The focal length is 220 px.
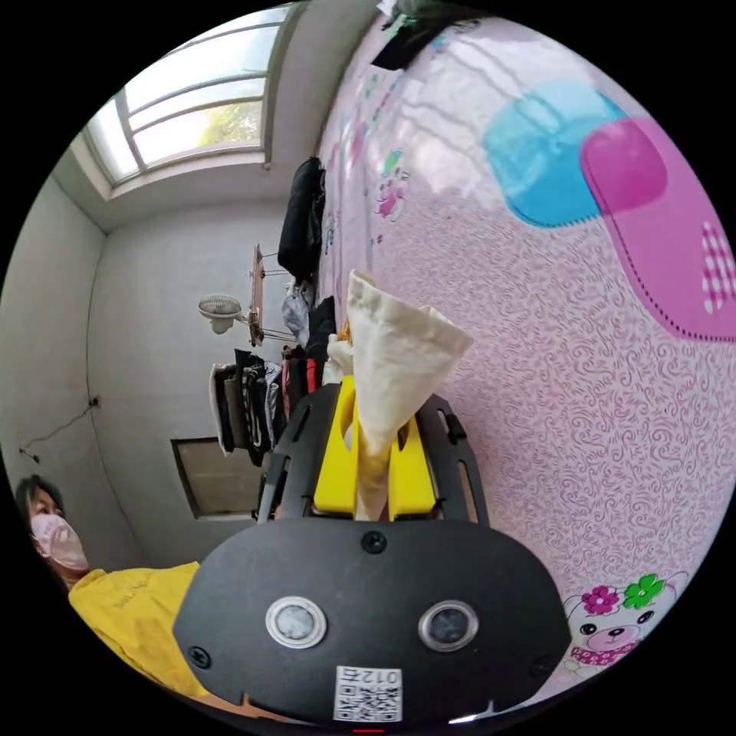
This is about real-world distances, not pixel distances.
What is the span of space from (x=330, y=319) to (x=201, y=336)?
1657 mm

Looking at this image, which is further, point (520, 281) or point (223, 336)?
point (223, 336)

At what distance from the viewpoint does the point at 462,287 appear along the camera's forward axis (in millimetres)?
157

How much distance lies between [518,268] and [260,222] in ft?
7.61

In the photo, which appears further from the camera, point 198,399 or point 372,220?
point 198,399

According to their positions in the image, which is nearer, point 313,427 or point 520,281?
point 313,427

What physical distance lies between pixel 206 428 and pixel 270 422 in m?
1.30

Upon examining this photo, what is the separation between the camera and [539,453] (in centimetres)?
10.4

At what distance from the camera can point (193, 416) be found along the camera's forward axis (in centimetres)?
152.0

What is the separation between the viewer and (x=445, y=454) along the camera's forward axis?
0.245 ft

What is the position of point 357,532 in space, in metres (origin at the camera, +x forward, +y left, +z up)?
(0.046, 0.003, -0.039)

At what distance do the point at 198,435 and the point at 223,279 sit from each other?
55.39 inches

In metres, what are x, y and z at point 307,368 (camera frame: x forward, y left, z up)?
(0.618, 0.188, 0.023)

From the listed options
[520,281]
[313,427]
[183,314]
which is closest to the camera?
[313,427]

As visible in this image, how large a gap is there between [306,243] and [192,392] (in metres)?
1.63

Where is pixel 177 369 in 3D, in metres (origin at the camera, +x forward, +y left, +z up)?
(1.435, 1.687, 0.063)

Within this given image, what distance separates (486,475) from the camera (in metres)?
0.14

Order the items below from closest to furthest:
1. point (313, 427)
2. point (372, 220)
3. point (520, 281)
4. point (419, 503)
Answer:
point (419, 503) < point (313, 427) < point (520, 281) < point (372, 220)

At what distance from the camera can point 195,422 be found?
5.023 feet

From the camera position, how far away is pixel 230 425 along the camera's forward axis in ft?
2.73

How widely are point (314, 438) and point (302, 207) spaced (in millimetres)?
1014

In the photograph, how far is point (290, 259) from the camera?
83.0 cm

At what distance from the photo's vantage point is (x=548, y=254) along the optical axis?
0.286 ft
